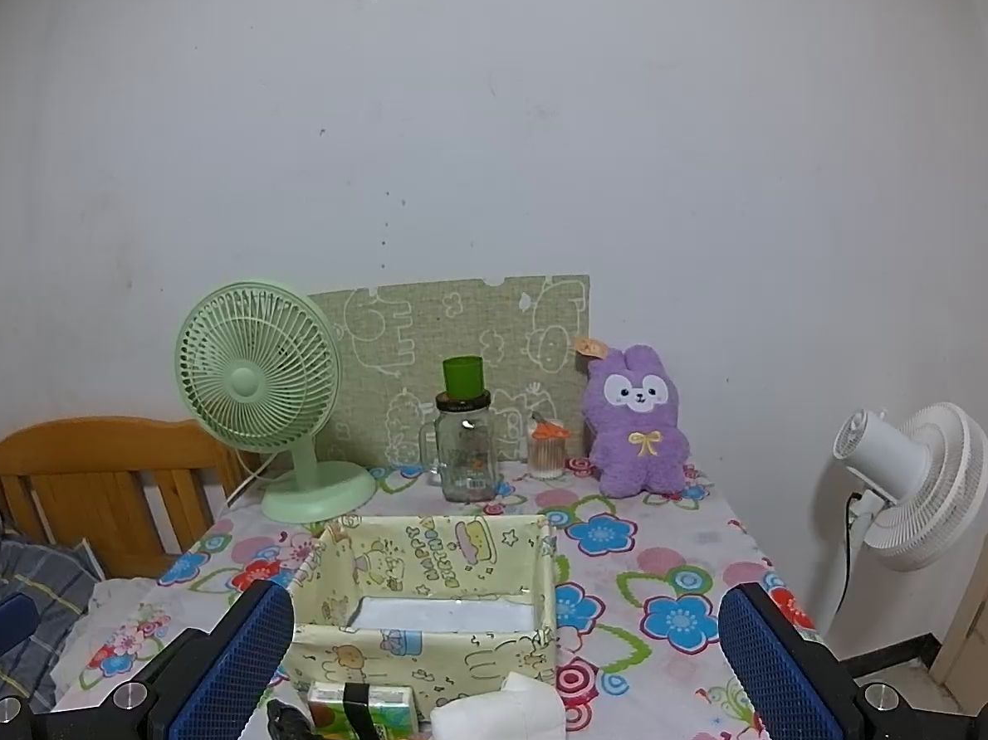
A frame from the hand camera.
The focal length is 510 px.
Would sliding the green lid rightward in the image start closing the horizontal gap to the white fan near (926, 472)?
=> yes
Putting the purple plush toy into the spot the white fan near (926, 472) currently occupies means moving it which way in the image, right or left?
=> right
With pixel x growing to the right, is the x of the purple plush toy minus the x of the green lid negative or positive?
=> positive
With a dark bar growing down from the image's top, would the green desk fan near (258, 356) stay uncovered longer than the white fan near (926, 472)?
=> no
